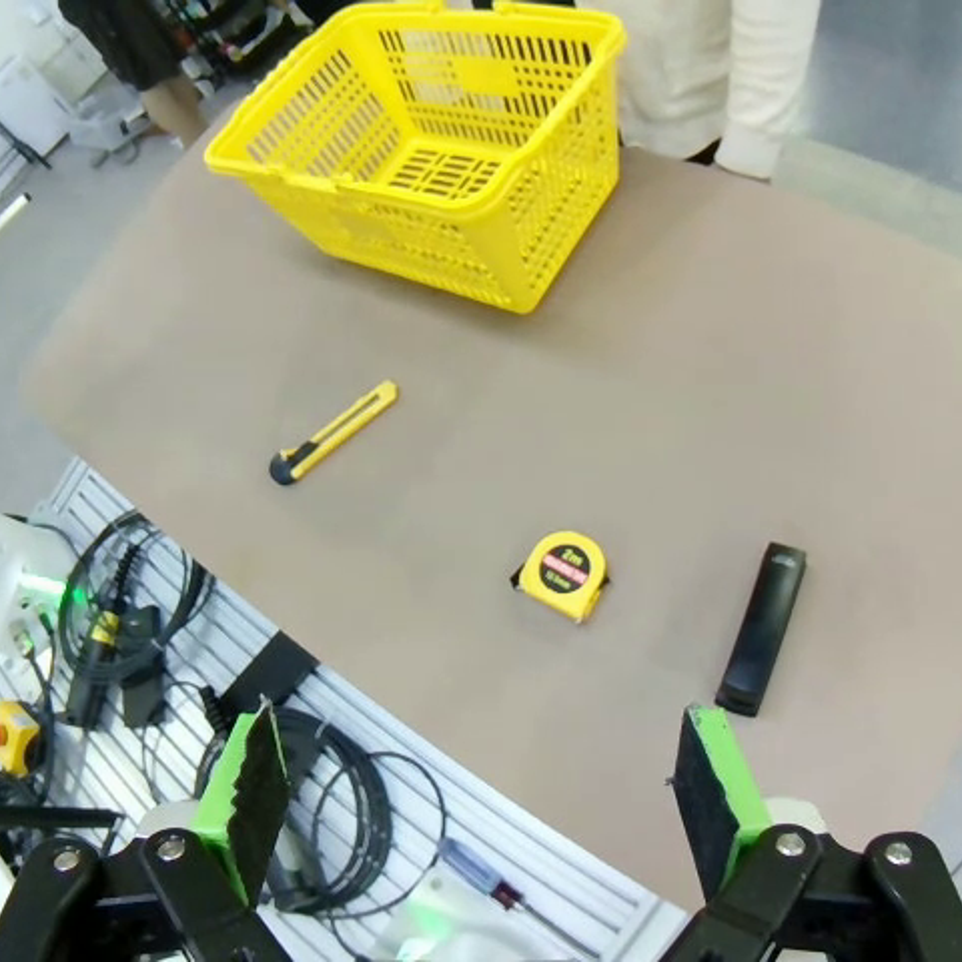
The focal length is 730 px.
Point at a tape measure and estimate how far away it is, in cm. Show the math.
Position in the image: (566, 572)
Endpoints: (532, 551), (600, 590)
Size in pixels = √((600 − 532)² + (590 − 551)²) = 78 px
True size ≈ 6.0 cm
Distance = focal length × true size ÷ size in pixels = 730 × 6.0 ÷ 78 = 56.2 cm
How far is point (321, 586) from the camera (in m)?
0.62
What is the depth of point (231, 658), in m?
0.80
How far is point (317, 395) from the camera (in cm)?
70.8
